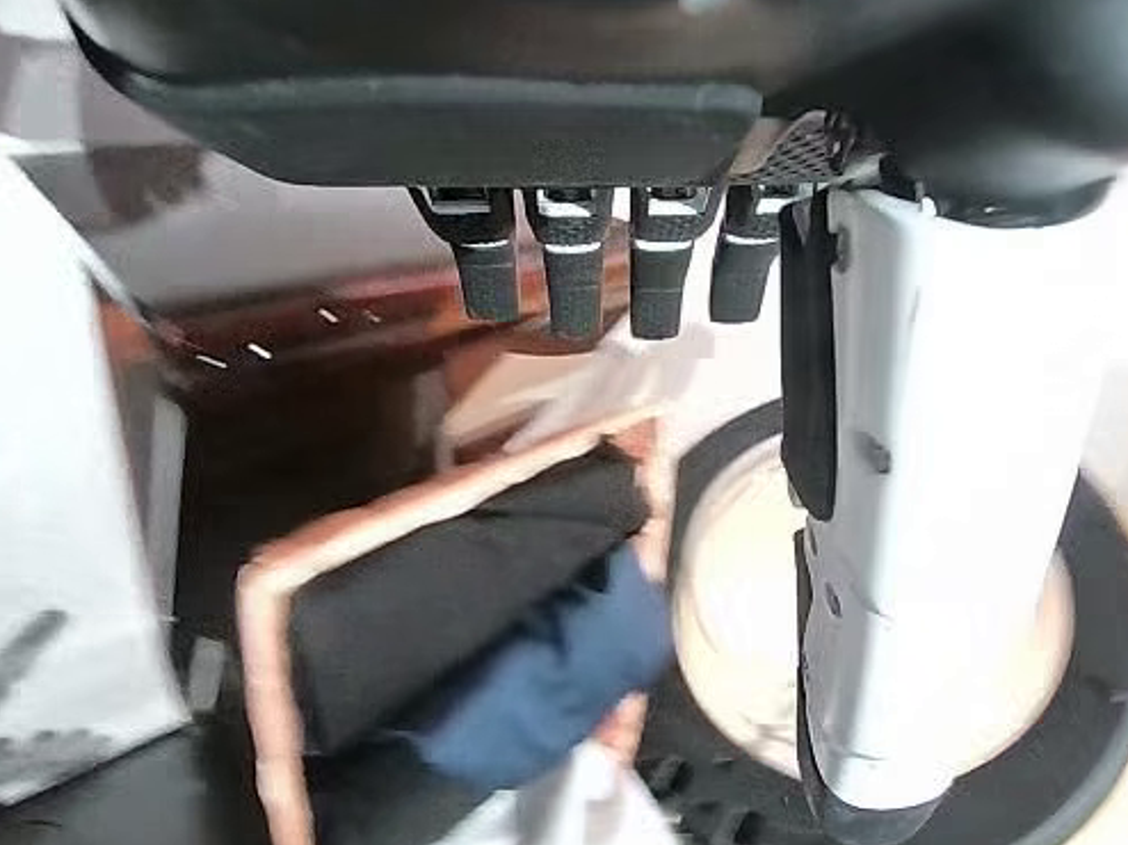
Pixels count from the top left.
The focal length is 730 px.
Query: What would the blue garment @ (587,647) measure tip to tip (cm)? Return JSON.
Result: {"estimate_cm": 16.1}
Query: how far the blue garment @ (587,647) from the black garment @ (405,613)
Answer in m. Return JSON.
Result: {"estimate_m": 0.112}
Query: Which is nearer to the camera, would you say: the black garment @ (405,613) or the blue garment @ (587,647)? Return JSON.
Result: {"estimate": "black garment"}
